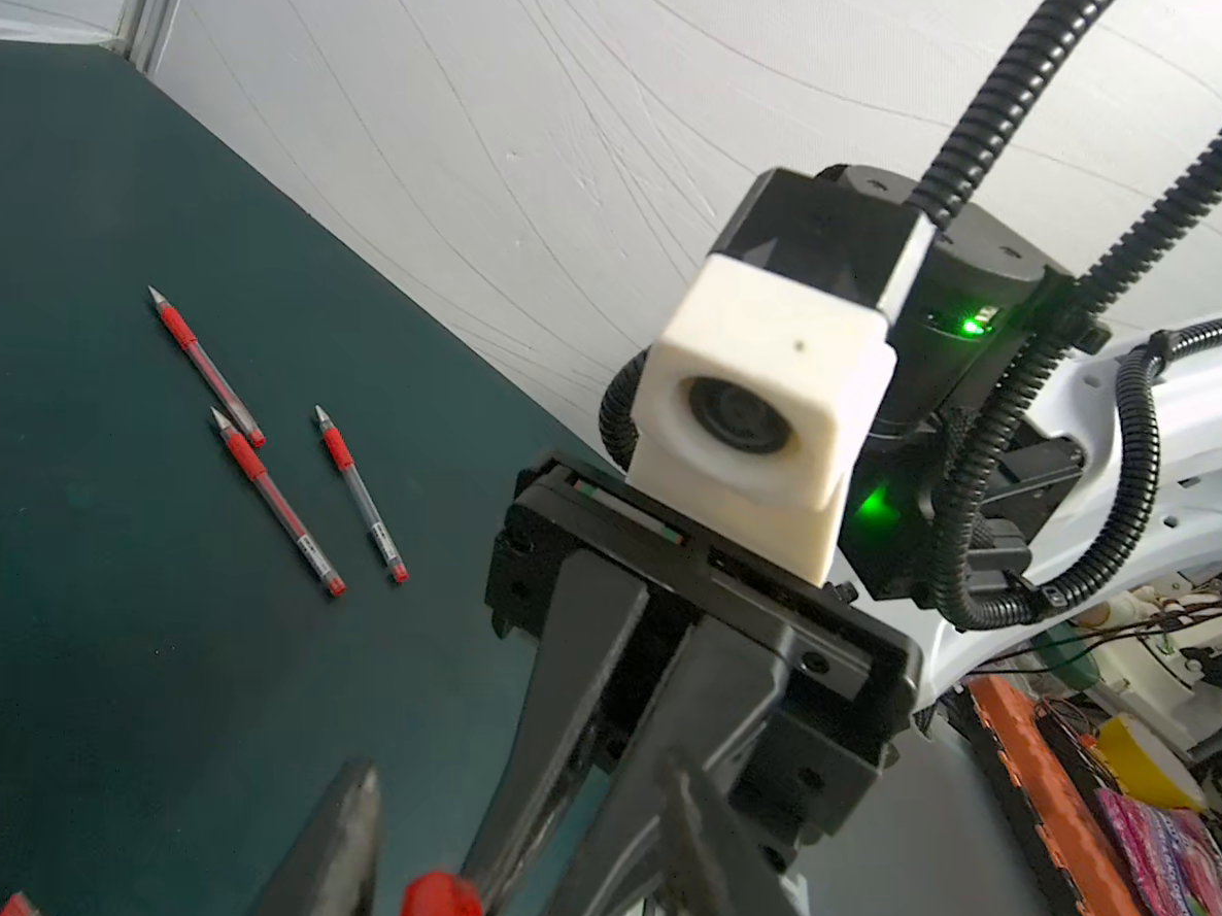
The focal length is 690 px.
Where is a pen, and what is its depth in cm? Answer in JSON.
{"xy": [332, 436], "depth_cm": 46.2}
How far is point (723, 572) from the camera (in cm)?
17.1
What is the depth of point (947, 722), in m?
0.67
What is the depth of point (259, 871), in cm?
27.3
